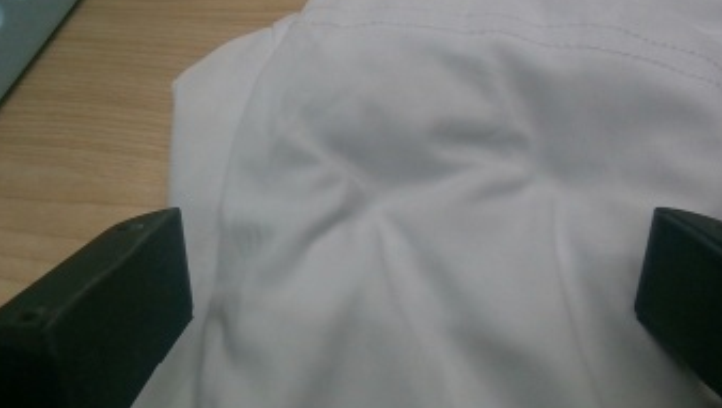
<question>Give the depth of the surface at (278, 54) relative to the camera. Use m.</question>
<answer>0.122 meters</answer>
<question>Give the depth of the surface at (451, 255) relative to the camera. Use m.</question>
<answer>0.102 meters</answer>
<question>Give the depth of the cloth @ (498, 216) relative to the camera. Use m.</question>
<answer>0.106 meters</answer>
